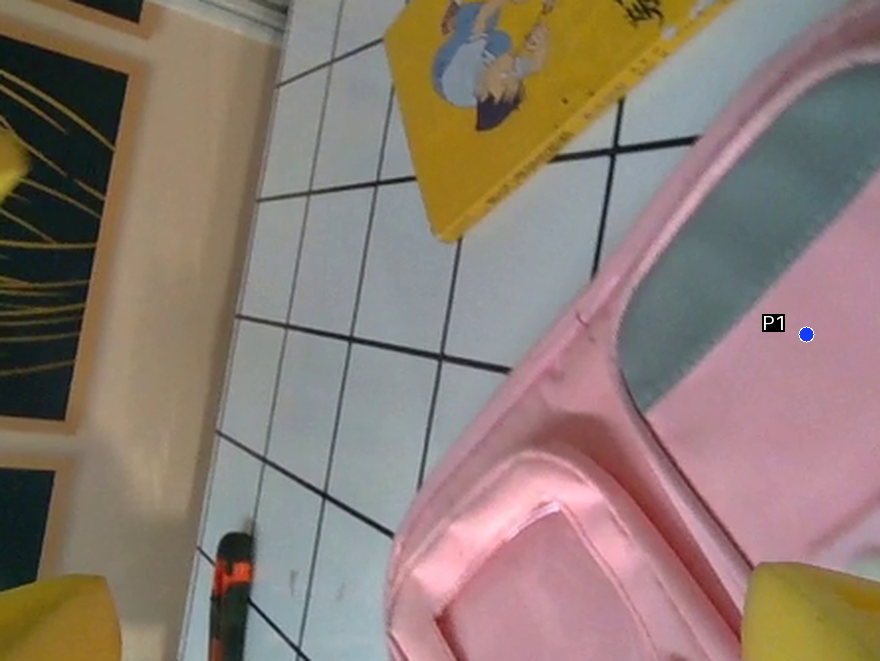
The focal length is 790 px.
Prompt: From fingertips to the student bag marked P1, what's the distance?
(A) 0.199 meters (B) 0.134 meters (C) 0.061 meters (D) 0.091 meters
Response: B

